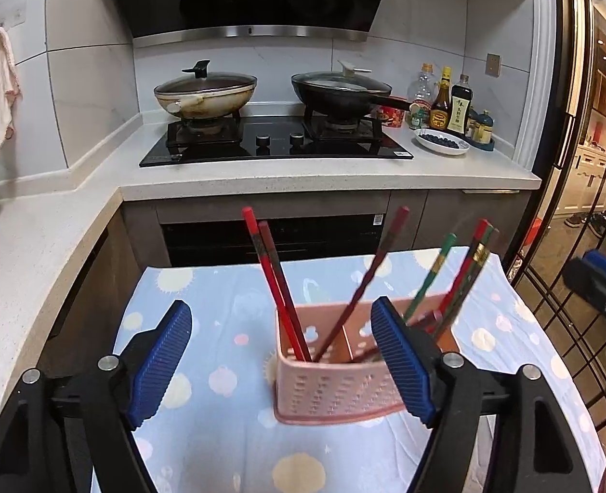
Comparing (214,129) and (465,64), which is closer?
(214,129)

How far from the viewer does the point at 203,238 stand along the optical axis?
0.731m

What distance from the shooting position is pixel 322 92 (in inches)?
30.00

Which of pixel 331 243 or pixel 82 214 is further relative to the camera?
pixel 331 243

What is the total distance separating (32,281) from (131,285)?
35.4 centimetres

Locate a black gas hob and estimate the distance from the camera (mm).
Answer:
(276,145), 792 mm

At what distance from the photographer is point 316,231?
0.774m

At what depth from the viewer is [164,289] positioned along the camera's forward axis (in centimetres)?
42.9

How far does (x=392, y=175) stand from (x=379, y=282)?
1.083 feet

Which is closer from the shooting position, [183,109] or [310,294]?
[310,294]

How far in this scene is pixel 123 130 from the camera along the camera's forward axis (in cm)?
83.1

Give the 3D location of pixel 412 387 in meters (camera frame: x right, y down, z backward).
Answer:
(0.033, 0.043, -0.078)

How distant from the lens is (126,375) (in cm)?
6.8

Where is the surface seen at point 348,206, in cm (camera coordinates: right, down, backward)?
(11.6, -9.9, -74.0)

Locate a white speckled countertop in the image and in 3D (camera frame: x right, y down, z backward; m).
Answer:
[327, 176], at (0.057, -0.159, -0.666)

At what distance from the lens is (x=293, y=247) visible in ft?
2.611

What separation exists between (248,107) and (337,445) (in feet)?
3.681

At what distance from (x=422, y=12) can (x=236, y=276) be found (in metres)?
1.282

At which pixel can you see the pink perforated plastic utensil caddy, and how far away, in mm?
[329,389], 238 mm

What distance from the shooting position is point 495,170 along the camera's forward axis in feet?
2.617
